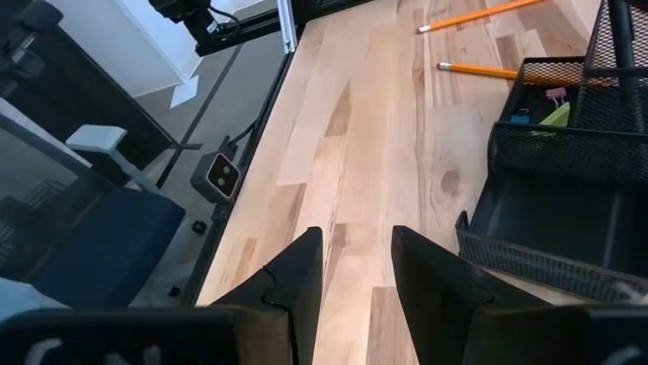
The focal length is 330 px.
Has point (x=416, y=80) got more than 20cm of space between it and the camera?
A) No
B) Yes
B

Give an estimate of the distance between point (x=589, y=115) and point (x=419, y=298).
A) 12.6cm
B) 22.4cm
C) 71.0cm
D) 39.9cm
B

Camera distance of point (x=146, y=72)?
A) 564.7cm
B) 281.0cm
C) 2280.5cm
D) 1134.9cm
B

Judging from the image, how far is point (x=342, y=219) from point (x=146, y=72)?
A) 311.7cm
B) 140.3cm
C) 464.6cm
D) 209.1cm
A

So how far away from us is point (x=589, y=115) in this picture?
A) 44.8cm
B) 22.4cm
B

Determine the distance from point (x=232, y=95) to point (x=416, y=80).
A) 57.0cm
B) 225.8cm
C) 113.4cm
B

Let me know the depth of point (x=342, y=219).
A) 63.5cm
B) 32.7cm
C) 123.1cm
B

